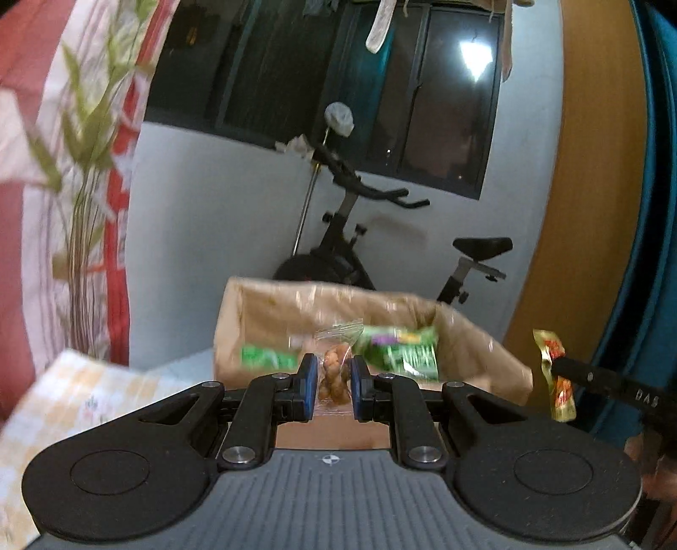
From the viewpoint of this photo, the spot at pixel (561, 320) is 68.5 cm away.
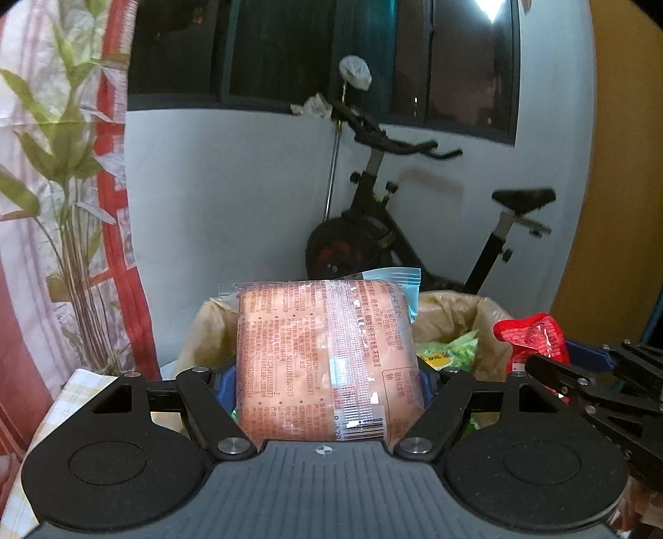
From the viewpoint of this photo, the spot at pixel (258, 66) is 117.1 cm away.
